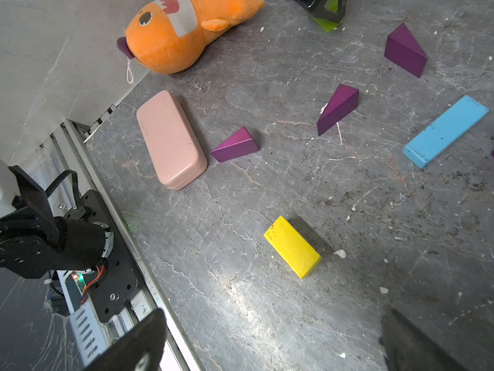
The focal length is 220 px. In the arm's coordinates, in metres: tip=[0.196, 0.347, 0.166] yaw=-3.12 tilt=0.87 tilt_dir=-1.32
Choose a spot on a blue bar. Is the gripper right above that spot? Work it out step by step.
Blue bar: at (467, 112)
Going straight down, the gripper lands at: (315, 299)
Offset right in the image ≈ 0.177 m
Offset up in the image ≈ 0.178 m
Image right, in the arm's axes = (cos(yaw), sin(yaw)) = (cos(-3.12), sin(-3.12)) = (-1.000, -0.022)
Image up, in the arm's axes = (-sin(yaw), cos(yaw)) = (0.022, -1.000)
Move = offset right * image right + offset up * image up = 0.177 * (-1.000, -0.022) + 0.178 * (0.022, -1.000) = (-0.173, -0.182) m
Target = tip + move = (0.196, 0.347) + (-0.173, -0.182) = (0.023, 0.165) m
Length of the move = sqrt((-0.173)^2 + (-0.182)^2) = 0.251 m
Lined up (within 0.02 m)? 0.251 >= 0.02, so no
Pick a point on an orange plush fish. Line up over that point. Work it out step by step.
Orange plush fish: at (171, 30)
Going straight down, the gripper lands at: (315, 299)
Offset right in the image ≈ -0.190 m
Offset up in the image ≈ 0.349 m
Image right, in the arm's axes = (cos(yaw), sin(yaw)) = (cos(-3.12), sin(-3.12)) = (-1.000, -0.022)
Image up, in the arm's axes = (-sin(yaw), cos(yaw)) = (0.022, -1.000)
Move = offset right * image right + offset up * image up = -0.190 * (-1.000, -0.022) + 0.349 * (0.022, -1.000) = (0.198, -0.345) m
Target = tip + move = (0.196, 0.347) + (0.198, -0.345) = (0.394, 0.002) m
Length of the move = sqrt(0.198^2 + (-0.345)^2) = 0.398 m
Lined up to begin with (within 0.02 m)? 0.398 >= 0.02, so no
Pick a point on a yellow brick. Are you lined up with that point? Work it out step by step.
Yellow brick: at (286, 240)
Going straight down, the gripper lands at: (315, 299)
Offset right in the image ≈ -0.025 m
Offset up in the image ≈ 0.054 m
Image right, in the arm's axes = (cos(yaw), sin(yaw)) = (cos(-3.12), sin(-3.12)) = (-1.000, -0.022)
Image up, in the arm's axes = (-sin(yaw), cos(yaw)) = (0.022, -1.000)
Move = offset right * image right + offset up * image up = -0.025 * (-1.000, -0.022) + 0.054 * (0.022, -1.000) = (0.026, -0.053) m
Target = tip + move = (0.196, 0.347) + (0.026, -0.053) = (0.222, 0.294) m
Length of the move = sqrt(0.026^2 + (-0.053)^2) = 0.059 m
Lined up (within 0.02 m)? 0.059 >= 0.02, so no
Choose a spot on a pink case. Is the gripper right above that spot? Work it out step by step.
Pink case: at (176, 152)
Going straight down, the gripper lands at: (315, 299)
Offset right in the image ≈ -0.184 m
Offset up in the image ≈ 0.176 m
Image right, in the arm's axes = (cos(yaw), sin(yaw)) = (cos(-3.12), sin(-3.12)) = (-1.000, -0.022)
Image up, in the arm's axes = (-sin(yaw), cos(yaw)) = (0.022, -1.000)
Move = offset right * image right + offset up * image up = -0.184 * (-1.000, -0.022) + 0.176 * (0.022, -1.000) = (0.188, -0.172) m
Target = tip + move = (0.196, 0.347) + (0.188, -0.172) = (0.384, 0.175) m
Length of the move = sqrt(0.188^2 + (-0.172)^2) = 0.255 m
Lined up (within 0.02 m)? 0.255 >= 0.02, so no
